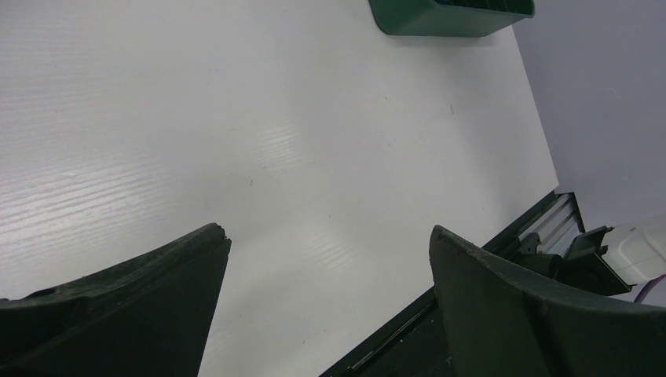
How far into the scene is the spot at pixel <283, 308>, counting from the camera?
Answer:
12.3in.
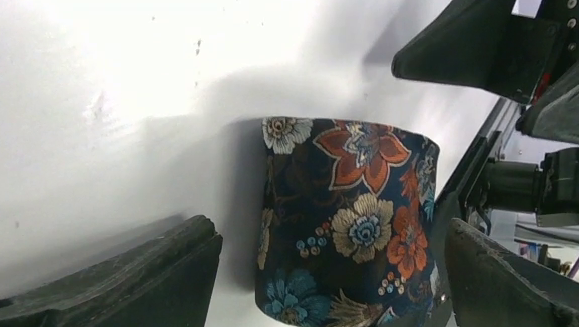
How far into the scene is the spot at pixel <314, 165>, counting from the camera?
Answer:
5.8in.
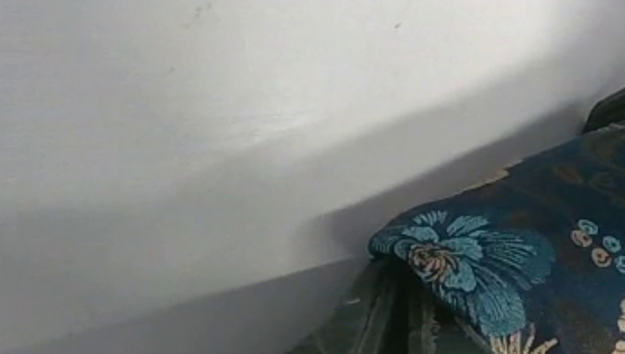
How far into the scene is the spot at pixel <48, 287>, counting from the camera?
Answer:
4.5in.
